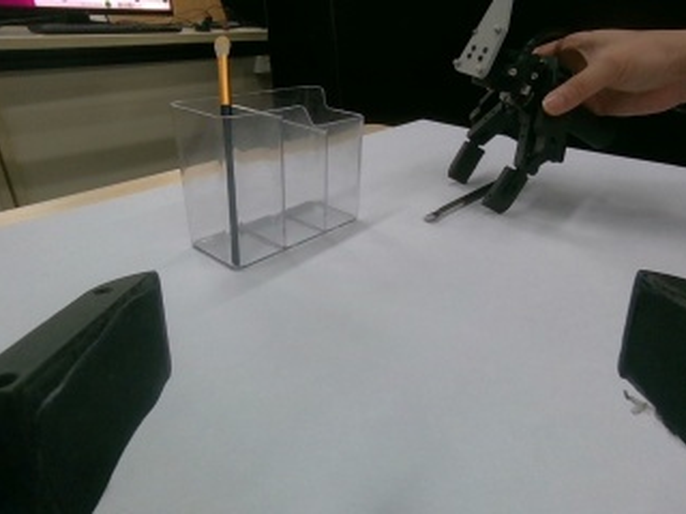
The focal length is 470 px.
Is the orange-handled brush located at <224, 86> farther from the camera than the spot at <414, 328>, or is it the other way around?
The orange-handled brush located at <224, 86> sits farther back.
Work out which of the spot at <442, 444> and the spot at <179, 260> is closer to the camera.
Looks like the spot at <442, 444>.
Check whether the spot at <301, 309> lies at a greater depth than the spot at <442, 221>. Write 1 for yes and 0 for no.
0
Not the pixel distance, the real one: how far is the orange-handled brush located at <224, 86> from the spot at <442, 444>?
Around 26.1 centimeters, point to point.
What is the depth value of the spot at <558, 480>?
The depth is 17.7 centimeters.
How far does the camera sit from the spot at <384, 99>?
Roughly 151.8 centimeters from the viewpoint.
